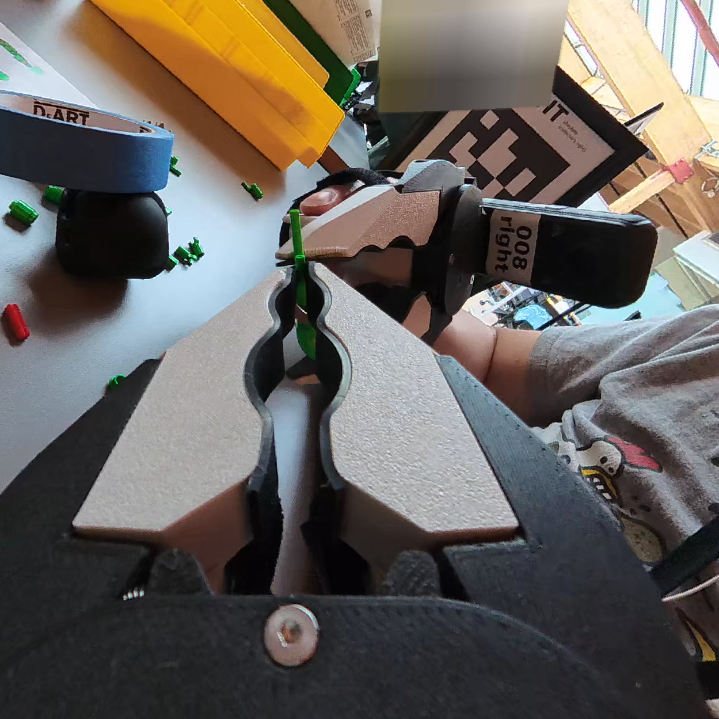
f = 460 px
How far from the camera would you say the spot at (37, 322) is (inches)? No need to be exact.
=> ~7 in
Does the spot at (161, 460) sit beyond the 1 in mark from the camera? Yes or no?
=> yes
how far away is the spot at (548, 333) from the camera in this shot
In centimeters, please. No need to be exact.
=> ~48 cm
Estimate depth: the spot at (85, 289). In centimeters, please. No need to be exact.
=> ~21 cm
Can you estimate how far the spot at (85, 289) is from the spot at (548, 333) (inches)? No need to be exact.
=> ~16 in
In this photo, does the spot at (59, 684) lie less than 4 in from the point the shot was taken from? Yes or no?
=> yes
